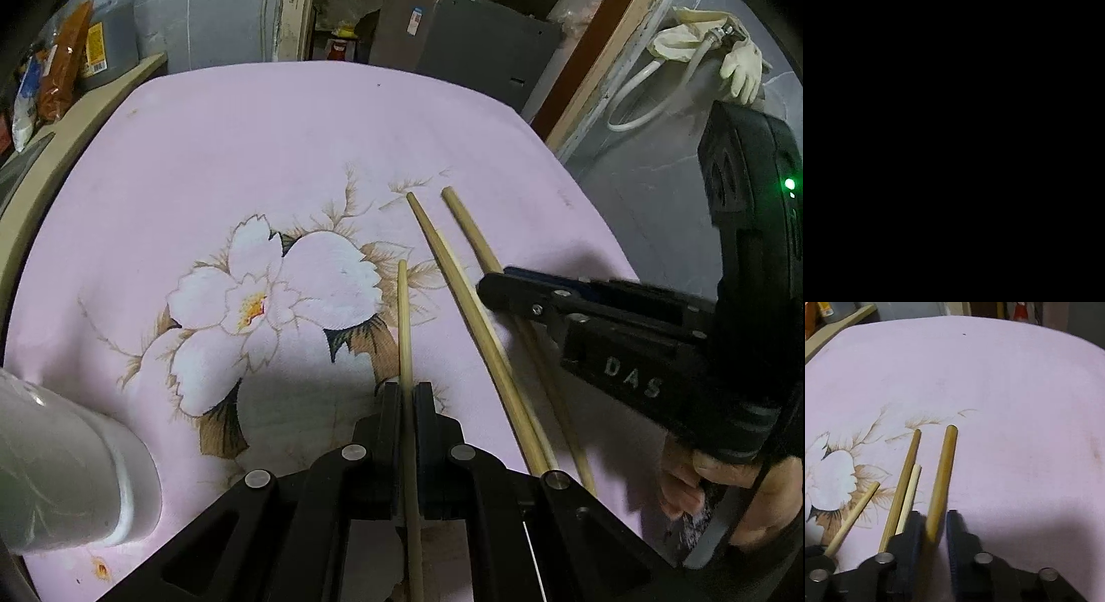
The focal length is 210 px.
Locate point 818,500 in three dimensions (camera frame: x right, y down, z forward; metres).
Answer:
(-0.102, 0.036, 0.134)

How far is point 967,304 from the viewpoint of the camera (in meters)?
0.48

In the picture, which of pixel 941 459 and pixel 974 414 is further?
pixel 974 414

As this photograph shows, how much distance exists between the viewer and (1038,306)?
1087 mm

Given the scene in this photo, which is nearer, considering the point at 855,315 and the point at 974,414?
the point at 974,414

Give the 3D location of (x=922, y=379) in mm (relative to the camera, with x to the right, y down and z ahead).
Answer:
(-30, -69, 194)

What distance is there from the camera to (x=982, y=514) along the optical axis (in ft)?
0.39

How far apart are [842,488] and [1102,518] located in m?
0.18

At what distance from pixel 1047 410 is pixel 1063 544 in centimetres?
10.1

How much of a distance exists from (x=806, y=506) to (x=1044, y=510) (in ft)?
0.55

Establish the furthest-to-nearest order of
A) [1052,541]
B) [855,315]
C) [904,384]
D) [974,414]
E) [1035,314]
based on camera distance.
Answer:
[1035,314]
[855,315]
[904,384]
[974,414]
[1052,541]

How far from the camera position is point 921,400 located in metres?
0.18

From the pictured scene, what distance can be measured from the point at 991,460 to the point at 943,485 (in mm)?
35

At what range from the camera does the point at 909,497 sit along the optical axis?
12.9cm

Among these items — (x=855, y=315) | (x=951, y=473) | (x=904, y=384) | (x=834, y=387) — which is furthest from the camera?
(x=855, y=315)

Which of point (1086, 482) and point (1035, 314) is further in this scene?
point (1035, 314)

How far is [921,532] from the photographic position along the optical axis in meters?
0.11

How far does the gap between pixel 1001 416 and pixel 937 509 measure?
0.08m

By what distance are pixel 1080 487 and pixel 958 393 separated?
12.0 cm

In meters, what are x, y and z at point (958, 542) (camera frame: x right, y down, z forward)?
(0.002, 0.041, 0.091)

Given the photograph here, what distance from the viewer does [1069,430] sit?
0.472 ft

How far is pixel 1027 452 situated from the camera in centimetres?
13.8

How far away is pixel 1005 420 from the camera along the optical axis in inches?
6.11
